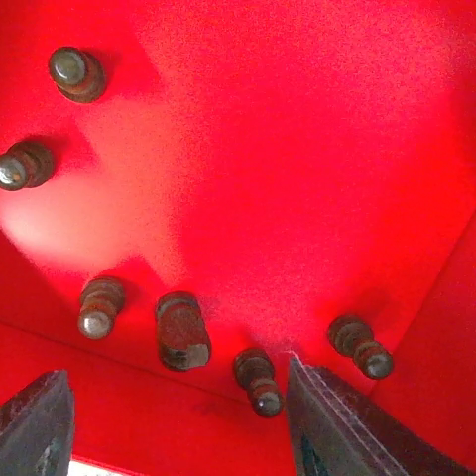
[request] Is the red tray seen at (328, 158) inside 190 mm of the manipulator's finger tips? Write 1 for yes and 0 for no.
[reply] 1
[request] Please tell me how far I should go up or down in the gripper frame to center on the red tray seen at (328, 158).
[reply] up by 34 mm
